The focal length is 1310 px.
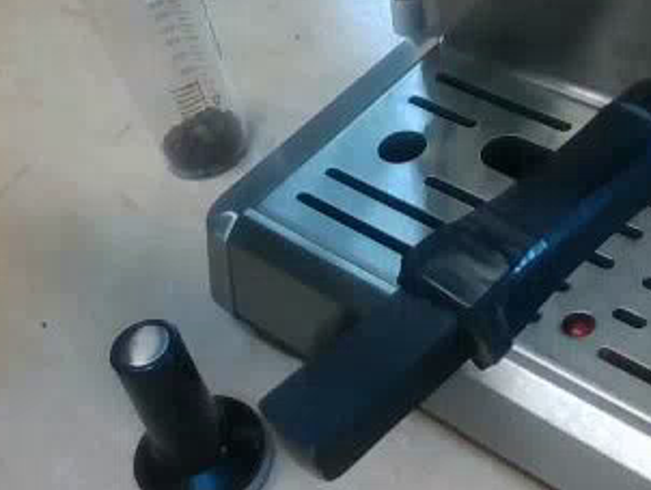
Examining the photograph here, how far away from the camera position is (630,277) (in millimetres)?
428

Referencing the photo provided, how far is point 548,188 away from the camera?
1.024 feet

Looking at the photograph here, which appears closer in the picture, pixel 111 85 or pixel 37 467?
pixel 37 467

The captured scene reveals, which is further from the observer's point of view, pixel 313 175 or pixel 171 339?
pixel 313 175

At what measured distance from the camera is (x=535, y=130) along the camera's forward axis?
1.612 feet

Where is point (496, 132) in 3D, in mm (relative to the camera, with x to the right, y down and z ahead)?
(64, -42, 495)

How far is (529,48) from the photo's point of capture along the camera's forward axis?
505 millimetres

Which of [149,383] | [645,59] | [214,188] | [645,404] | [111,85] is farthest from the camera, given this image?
[111,85]

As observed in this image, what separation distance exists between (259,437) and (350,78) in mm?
219

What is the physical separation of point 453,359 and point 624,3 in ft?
0.67

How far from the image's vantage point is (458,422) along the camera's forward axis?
441mm

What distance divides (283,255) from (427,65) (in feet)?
0.36

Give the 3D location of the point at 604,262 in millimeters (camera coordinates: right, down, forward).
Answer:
(94, 6, 439)

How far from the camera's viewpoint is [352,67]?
641mm

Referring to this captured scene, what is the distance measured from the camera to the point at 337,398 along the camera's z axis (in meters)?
0.29

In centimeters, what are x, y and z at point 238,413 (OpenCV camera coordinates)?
(-3.2, 6.2, 48.5)

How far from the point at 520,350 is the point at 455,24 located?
0.16 metres

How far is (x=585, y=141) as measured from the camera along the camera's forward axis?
31.9cm

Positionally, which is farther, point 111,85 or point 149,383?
point 111,85

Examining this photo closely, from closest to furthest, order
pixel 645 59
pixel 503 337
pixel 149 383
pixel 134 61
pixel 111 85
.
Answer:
pixel 503 337 → pixel 149 383 → pixel 645 59 → pixel 134 61 → pixel 111 85

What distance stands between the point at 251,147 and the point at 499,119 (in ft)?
0.50

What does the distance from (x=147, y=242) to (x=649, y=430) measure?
0.27 meters

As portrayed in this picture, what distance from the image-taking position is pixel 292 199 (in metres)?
0.49
